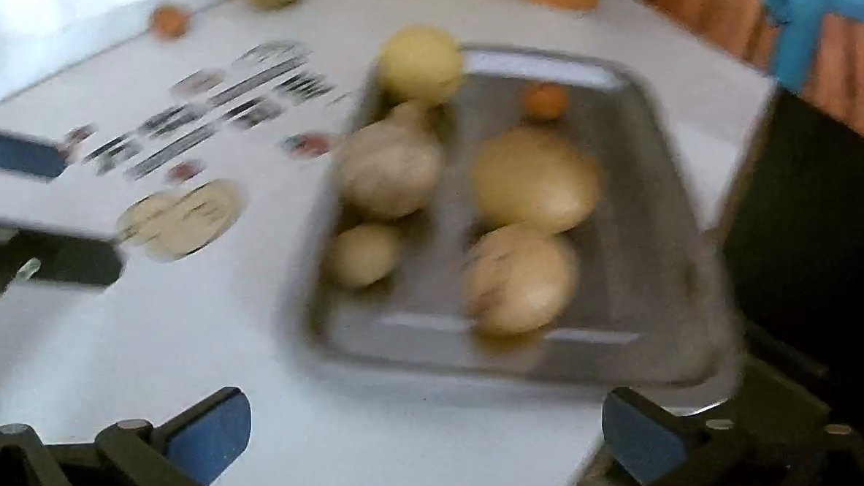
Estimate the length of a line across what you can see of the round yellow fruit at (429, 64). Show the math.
Actual size ≈ 5.6 cm
Endpoints: (379, 59), (464, 69)
Apparent size = √((464 - 379)² + (69 - 59)²) = 86 px
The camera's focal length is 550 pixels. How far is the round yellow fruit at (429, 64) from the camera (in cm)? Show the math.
Depth = focal length × actual size / apparent size = 550 × 5.6 / 86 = 35.8 cm
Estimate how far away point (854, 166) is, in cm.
65.7
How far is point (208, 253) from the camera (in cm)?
26.3
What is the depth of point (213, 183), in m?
0.298
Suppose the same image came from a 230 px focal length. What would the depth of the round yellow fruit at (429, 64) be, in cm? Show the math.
Depth = focal length × actual size / apparent size = 230 × 5.6 / 86 = 15.0 cm
